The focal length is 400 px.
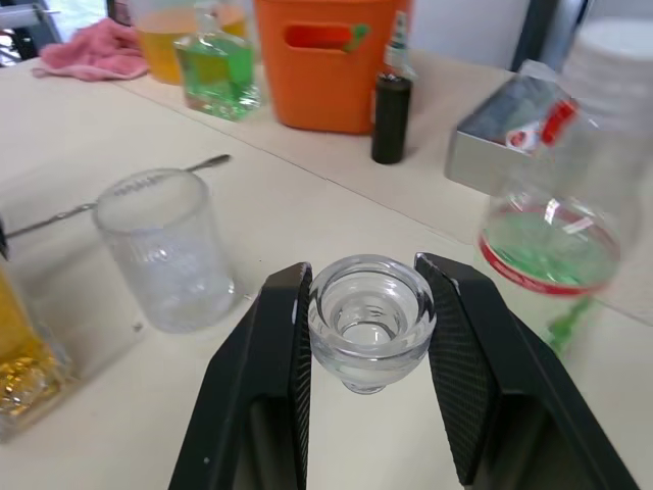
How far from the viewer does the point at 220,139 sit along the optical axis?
488 mm

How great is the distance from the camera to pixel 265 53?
44.5 cm

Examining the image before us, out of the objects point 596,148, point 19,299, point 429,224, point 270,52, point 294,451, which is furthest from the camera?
point 270,52

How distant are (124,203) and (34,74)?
0.561 metres

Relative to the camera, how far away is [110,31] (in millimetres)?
644

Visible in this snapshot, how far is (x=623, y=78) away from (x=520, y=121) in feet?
0.979

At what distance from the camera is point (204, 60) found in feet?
1.601

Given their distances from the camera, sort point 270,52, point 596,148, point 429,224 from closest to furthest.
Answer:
point 596,148 < point 429,224 < point 270,52

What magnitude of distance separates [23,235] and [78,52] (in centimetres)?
45.0

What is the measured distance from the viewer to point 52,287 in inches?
12.22

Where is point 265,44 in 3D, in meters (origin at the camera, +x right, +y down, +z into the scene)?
(-0.066, -0.212, 0.436)

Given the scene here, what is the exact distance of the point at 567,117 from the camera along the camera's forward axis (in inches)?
5.94

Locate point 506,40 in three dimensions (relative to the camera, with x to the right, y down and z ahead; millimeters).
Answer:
(337, -371, 743)

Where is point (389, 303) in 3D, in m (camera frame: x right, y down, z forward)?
(0.014, 0.015, 0.091)

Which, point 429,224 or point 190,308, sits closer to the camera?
point 190,308

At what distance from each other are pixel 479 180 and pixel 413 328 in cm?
33.4

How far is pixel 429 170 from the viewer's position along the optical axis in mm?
415

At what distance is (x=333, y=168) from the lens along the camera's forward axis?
42.6 cm

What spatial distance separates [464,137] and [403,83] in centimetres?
7.7

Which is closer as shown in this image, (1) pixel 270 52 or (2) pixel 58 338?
(2) pixel 58 338

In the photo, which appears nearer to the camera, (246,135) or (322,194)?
(322,194)

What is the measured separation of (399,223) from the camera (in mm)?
357

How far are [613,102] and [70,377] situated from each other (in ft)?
1.045
